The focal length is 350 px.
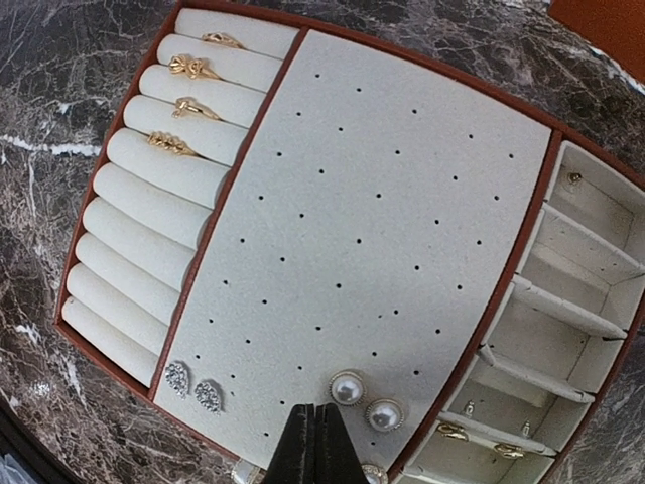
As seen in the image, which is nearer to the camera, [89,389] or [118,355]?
[118,355]

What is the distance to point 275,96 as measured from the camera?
10.5 centimetres

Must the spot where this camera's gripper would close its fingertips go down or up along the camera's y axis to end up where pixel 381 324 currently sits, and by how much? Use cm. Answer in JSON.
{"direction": "up", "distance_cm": 2.8}

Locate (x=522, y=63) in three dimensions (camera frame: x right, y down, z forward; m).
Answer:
(0.085, -0.073, 0.110)

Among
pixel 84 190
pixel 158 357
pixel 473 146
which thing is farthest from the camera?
pixel 84 190

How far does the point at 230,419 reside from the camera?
0.353ft

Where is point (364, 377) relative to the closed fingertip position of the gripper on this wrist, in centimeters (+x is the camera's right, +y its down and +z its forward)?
(1.5, -1.1, 0.6)

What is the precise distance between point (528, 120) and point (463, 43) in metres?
0.049

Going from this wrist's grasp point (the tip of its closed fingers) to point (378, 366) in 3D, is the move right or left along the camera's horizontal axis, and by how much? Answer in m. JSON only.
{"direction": "right", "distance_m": 0.019}

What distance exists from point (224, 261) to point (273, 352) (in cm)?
3.3

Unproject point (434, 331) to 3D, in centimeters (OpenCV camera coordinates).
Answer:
(3.6, 2.6, 9.6)

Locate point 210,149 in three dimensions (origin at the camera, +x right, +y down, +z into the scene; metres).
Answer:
(-0.035, -0.031, 0.110)

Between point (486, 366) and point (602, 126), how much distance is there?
110 mm

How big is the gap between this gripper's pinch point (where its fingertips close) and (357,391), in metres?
0.015

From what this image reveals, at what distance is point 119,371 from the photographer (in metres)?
0.120

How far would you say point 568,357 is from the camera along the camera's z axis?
0.104 m

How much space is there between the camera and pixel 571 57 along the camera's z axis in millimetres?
105

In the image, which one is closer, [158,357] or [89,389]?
[158,357]

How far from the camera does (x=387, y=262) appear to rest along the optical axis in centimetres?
9.9

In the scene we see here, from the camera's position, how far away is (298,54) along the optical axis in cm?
10.3

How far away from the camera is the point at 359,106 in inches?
3.94

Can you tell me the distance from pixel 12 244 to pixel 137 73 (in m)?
0.144

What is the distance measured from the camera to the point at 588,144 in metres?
0.085

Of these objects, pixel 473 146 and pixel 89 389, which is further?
pixel 89 389

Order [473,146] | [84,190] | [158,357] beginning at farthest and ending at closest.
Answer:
[84,190] → [158,357] → [473,146]

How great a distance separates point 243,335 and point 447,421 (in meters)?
0.075

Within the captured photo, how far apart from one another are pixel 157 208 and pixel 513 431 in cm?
15.5
